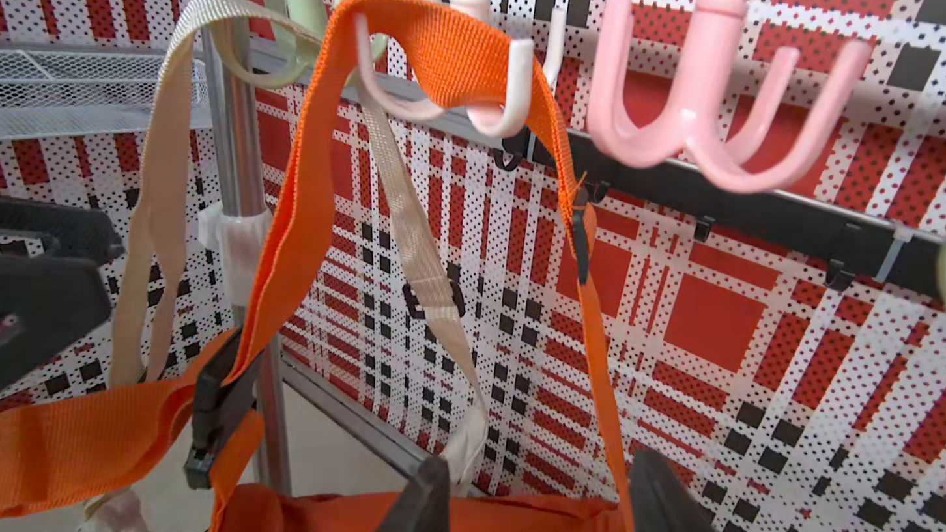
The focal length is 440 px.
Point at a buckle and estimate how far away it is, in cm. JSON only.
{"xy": [221, 402], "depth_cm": 17.7}
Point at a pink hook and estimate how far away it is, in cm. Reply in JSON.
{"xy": [685, 127], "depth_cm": 11.0}
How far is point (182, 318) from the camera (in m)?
0.638
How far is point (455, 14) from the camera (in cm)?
14.2
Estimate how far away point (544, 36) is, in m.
0.375
